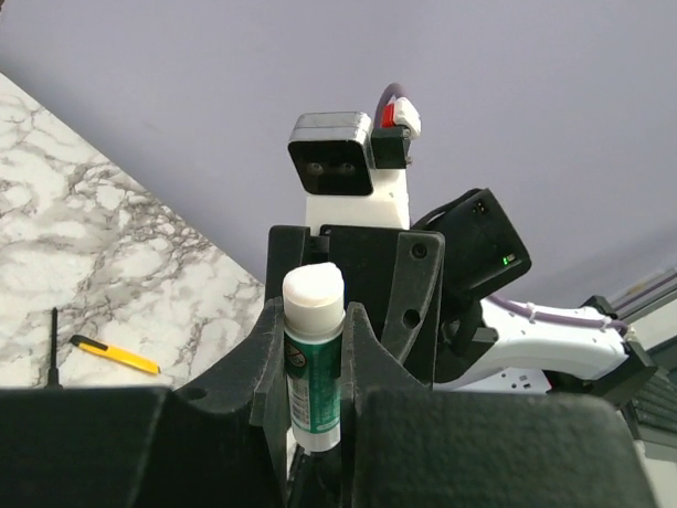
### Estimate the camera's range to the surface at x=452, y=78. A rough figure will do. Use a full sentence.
The surface at x=452, y=78 is at a depth of 61 cm.

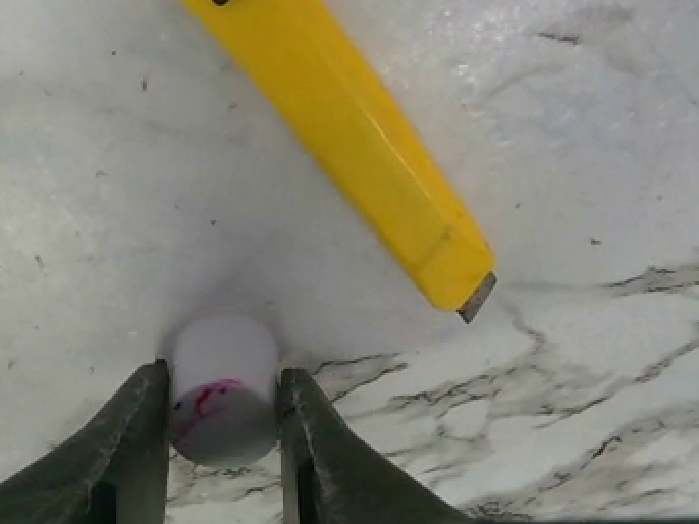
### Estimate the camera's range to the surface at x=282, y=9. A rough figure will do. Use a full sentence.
The surface at x=282, y=9 is at a depth of 11 cm.

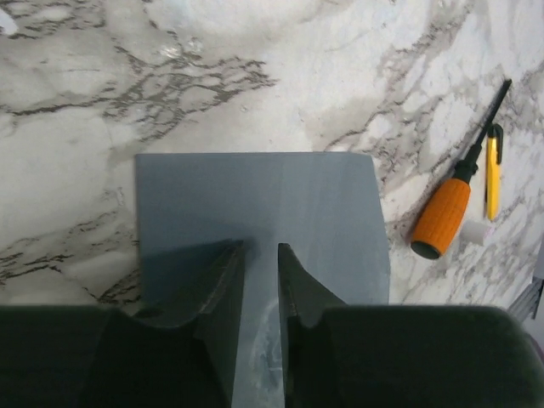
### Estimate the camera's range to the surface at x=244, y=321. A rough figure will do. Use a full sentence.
The surface at x=244, y=321 is at a depth of 17 cm.

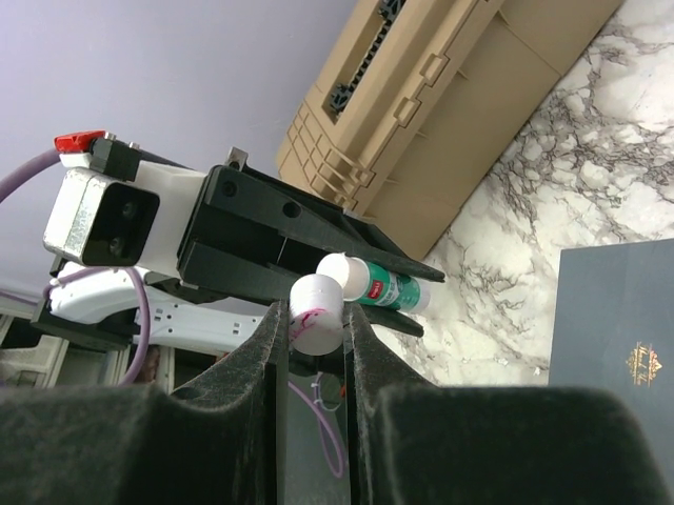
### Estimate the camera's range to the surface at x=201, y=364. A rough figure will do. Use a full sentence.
The surface at x=201, y=364 is at a depth of 301 cm.

